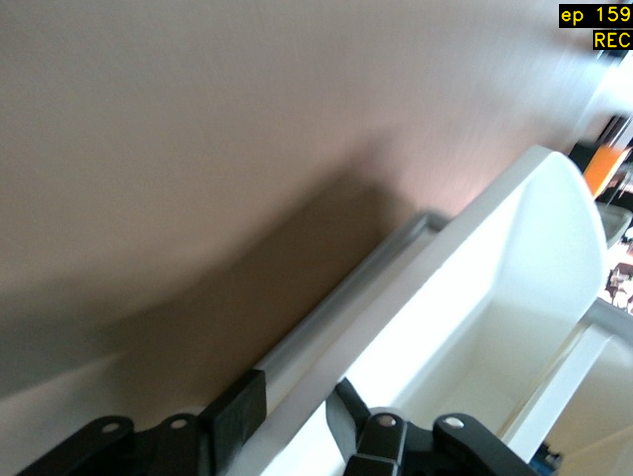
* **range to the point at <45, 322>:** 14.0 cm
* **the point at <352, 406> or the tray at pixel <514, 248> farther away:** the tray at pixel <514, 248>
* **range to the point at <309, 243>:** 23.1 cm
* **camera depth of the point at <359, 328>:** 15.2 cm
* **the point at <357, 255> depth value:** 28.5 cm
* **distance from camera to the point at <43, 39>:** 9.8 cm
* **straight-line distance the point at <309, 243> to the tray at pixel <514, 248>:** 14.9 cm
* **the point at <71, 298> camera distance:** 14.2 cm
